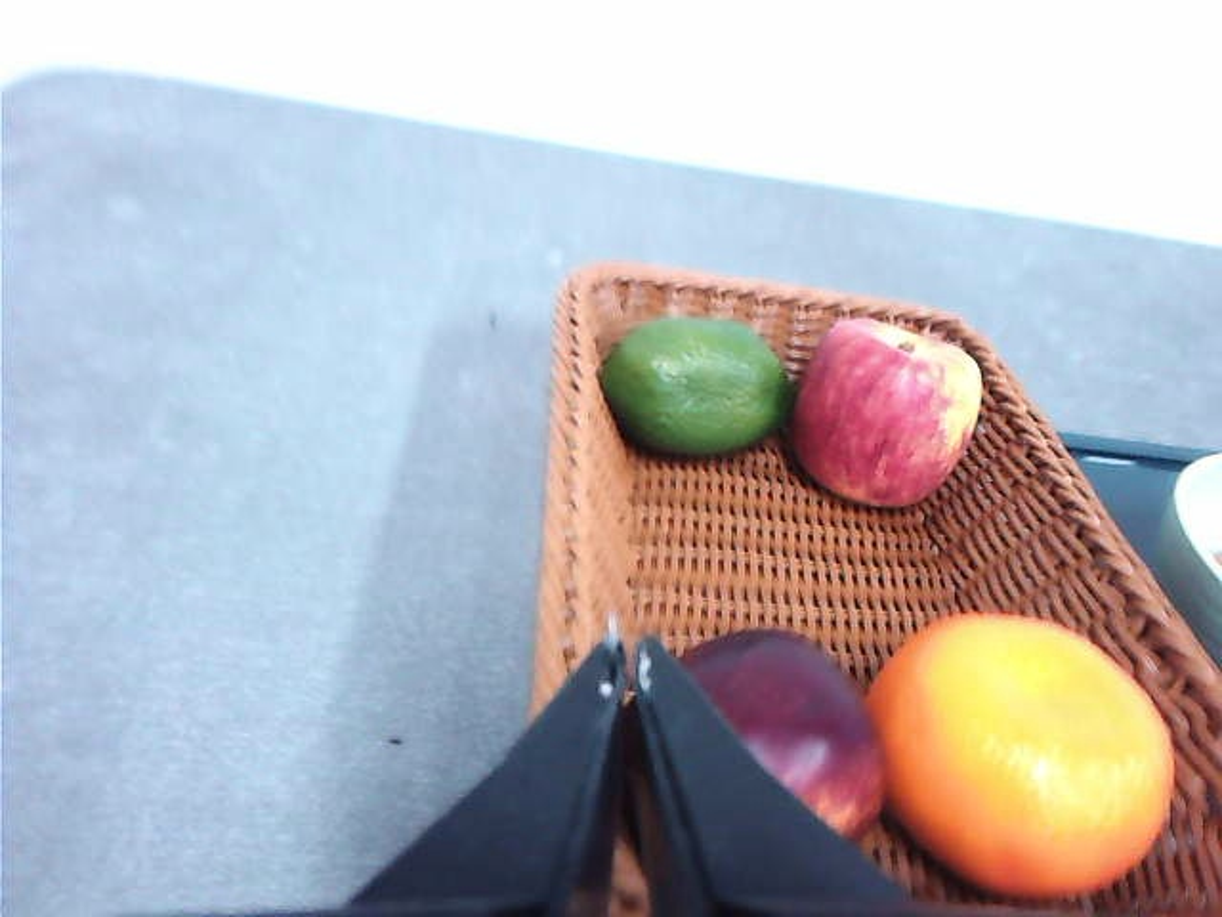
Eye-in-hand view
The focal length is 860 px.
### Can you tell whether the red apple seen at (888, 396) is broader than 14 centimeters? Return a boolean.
false

